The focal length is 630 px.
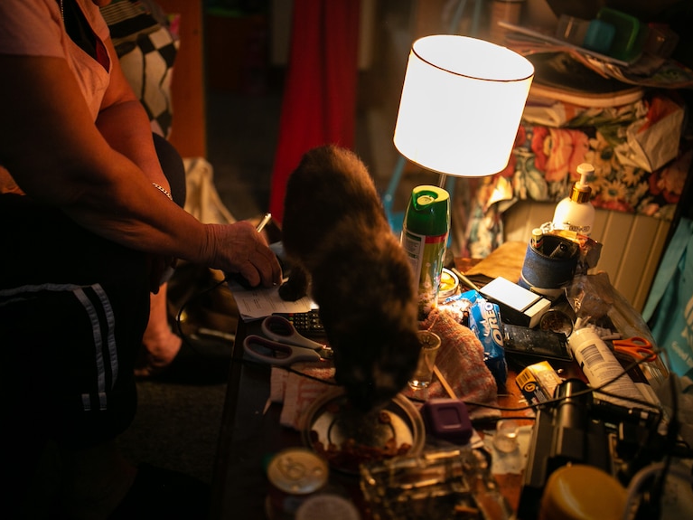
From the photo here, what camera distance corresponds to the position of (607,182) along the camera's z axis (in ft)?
5.86

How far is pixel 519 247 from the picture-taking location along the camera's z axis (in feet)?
5.06

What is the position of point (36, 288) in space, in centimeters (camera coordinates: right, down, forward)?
(-51, 5, 103)

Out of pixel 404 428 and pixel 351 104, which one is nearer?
pixel 404 428

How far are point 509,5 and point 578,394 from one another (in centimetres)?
135

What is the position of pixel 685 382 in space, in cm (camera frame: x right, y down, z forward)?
(75, 27, 140)

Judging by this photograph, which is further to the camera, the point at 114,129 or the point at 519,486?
the point at 114,129

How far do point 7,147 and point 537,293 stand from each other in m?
1.00

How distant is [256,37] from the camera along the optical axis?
11.6ft

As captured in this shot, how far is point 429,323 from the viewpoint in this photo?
1177 millimetres

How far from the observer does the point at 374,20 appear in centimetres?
339

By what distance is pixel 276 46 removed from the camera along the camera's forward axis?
3.58 metres

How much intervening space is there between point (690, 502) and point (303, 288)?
73 centimetres

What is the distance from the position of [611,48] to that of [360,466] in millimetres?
1422

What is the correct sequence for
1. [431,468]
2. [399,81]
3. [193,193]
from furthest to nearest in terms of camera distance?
[399,81] > [193,193] > [431,468]

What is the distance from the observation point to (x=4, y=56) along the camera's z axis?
0.90 meters

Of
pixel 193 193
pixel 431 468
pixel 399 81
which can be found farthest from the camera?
pixel 399 81

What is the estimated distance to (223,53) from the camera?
3.59m

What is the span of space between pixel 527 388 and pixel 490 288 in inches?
11.0

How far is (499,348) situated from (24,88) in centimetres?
86

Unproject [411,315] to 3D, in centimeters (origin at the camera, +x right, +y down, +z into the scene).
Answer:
(10, 8, 94)

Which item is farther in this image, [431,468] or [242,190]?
[242,190]

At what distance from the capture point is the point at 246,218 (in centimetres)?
260
